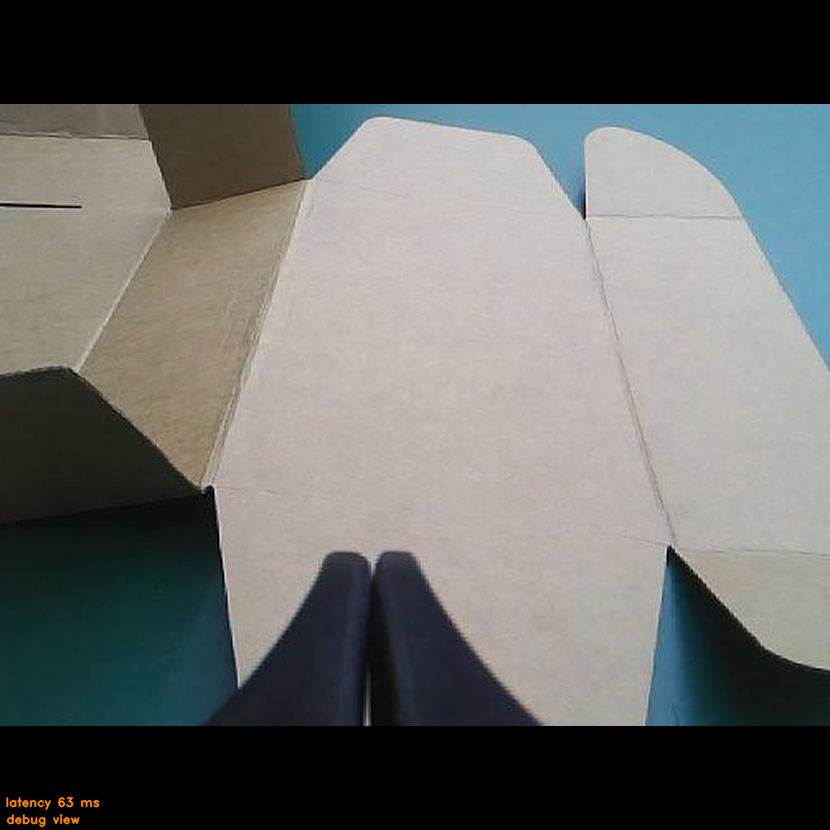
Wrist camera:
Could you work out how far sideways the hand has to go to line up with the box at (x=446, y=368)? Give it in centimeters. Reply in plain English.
The left-right offset of the box at (x=446, y=368) with respect to the end effector is 3.8 cm to the right.
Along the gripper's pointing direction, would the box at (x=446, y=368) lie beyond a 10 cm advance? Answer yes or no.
Yes.
